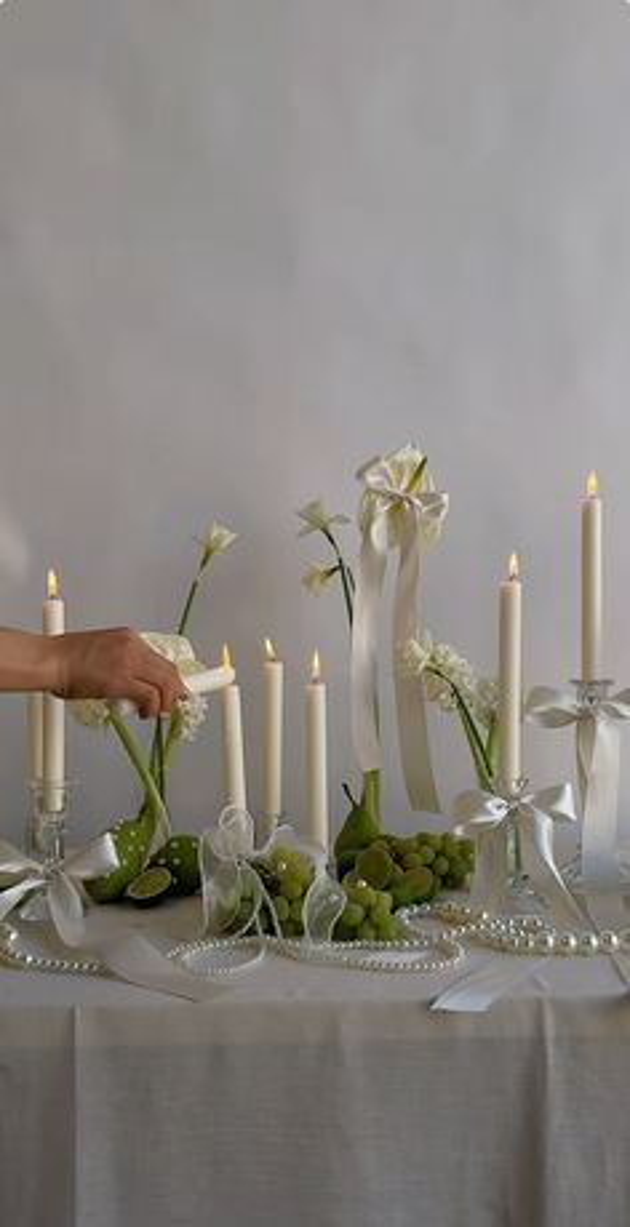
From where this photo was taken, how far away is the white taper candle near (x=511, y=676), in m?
2.30 meters.
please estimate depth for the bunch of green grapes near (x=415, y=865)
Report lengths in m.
2.35 meters.
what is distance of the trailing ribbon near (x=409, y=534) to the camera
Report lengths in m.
2.45 meters.
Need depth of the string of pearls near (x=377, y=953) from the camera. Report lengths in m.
2.17 meters.
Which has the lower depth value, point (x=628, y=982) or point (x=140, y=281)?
Point (x=628, y=982).
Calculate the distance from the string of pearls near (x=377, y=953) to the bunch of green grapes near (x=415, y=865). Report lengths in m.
0.19 meters.
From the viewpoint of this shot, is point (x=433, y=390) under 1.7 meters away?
No.
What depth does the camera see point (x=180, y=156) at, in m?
2.64 meters.
